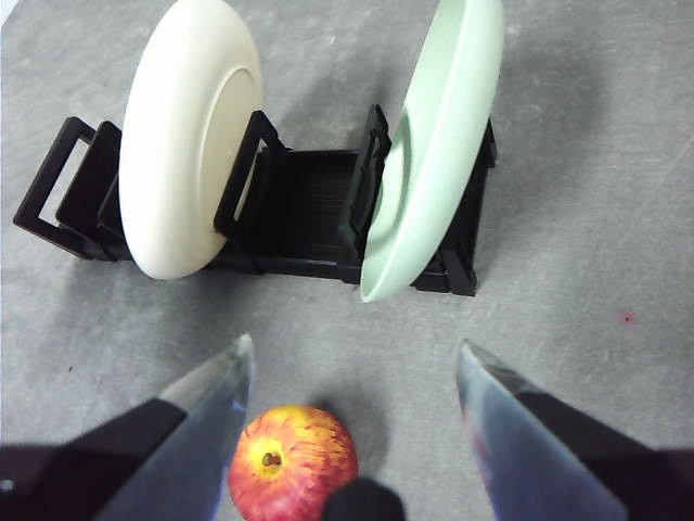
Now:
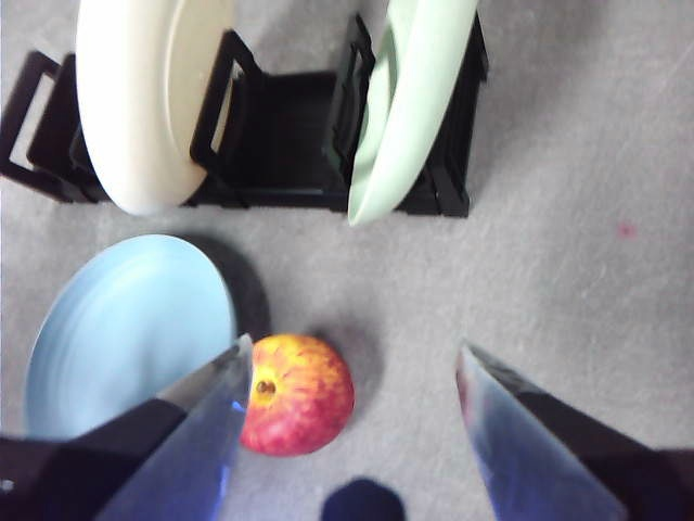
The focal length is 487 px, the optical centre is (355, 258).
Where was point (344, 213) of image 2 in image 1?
[356, 285]
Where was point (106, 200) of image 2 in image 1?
[127, 259]
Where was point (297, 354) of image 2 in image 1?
[305, 427]
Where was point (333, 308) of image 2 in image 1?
[340, 378]
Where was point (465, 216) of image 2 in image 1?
[472, 295]
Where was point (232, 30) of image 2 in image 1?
[260, 111]
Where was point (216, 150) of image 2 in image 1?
[237, 219]
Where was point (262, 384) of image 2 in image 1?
[269, 457]
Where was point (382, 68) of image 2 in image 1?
[397, 152]
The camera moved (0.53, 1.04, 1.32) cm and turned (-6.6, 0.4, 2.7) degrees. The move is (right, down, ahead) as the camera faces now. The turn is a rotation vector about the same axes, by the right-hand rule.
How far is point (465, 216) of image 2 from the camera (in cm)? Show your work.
In image 1: (472, 295)
Lens distortion: small
With the camera's turn undone = (472, 295) rotated by (6.6, -0.4, -2.7) degrees = (469, 233)
Disparity in y = 233 - 216 = 17 px
Pixels from centre = 233 - 258 = -25 px
Depth = (focal length * move down - pixels from centre * move ahead) / disparity = (487 * 1.04 - (-25) * 1.32) / 17 = (506.48 - (-33)) / 17 = 539.48 / 17 = 31.7 cm
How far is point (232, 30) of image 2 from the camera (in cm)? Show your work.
In image 1: (260, 111)
Lens distortion: small
With the camera's turn undone = (260, 111) rotated by (6.6, -0.4, -2.7) degrees = (244, 52)
Disparity in y = 52 - 30 = 22 px
Pixels from centre = 52 - 258 = -206 px
Depth = (focal length * move down - pixels from centre * move ahead) / disparity = (487 * 1.04 - (-206) * 1.32) / 22 = (506.48 - (-271.92)) / 22 = 778.4 / 22 = 35.4 cm
